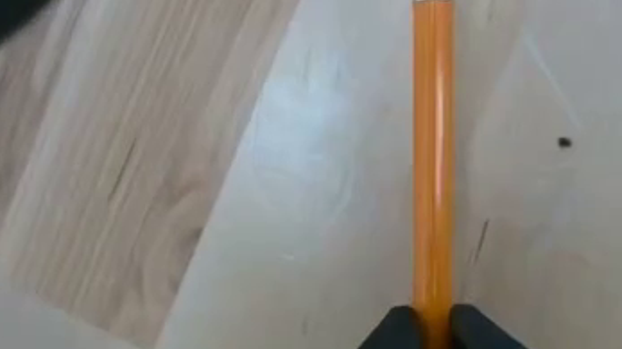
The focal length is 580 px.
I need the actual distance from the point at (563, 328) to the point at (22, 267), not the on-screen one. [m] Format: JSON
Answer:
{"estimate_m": 0.119}
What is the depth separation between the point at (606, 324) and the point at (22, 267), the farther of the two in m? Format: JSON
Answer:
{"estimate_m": 0.032}
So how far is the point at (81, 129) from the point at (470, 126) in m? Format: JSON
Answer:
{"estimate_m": 0.084}
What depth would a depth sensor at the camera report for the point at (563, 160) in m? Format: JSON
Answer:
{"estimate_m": 0.110}
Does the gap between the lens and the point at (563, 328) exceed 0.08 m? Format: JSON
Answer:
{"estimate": true}
